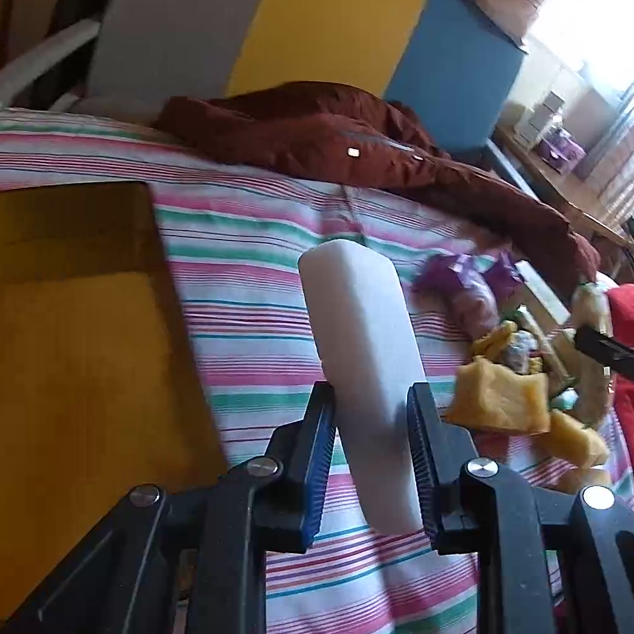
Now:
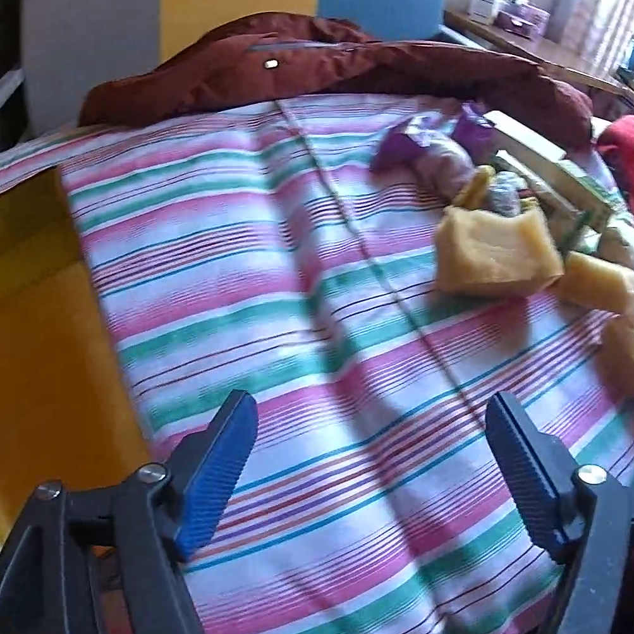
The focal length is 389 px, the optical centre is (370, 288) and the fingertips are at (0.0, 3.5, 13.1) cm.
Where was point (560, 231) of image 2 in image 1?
[550, 388]
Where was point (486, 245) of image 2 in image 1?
[499, 396]
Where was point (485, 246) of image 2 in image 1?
[497, 397]
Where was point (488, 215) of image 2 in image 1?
[506, 370]
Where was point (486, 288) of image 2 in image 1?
[488, 429]
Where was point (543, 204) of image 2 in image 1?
[544, 364]
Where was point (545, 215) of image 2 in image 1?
[546, 379]
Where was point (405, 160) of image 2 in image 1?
[443, 289]
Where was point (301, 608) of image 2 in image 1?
out of view
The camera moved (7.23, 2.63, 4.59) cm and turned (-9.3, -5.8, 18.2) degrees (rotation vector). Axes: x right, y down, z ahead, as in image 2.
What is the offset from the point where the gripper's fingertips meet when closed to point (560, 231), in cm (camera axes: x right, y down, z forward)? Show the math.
In image 1: (550, 388)
Lens distortion: too large to triangulate
Depth by eye ≈ 29.8 cm
Right of the camera ≈ 16.0 cm
Down from the camera ≈ -4.9 cm
From the fingertips = (right, down, depth) - fingertips = (16.0, -4.9, 29.8) - (0.0, 3.5, 13.1) = (16.0, -8.4, 16.7) cm
Is that point where the fingertips would close? no
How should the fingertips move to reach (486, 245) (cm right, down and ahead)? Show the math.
In image 1: (499, 396)
Lens distortion: too large to triangulate
Depth by eye ≈ 24.0 cm
Right of the camera ≈ 7.4 cm
Down from the camera ≈ -2.8 cm
From the fingertips = (right, down, depth) - fingertips = (7.4, -2.8, 24.0) - (0.0, 3.5, 13.1) = (7.4, -6.3, 10.9) cm
Is that point where the fingertips would close? no
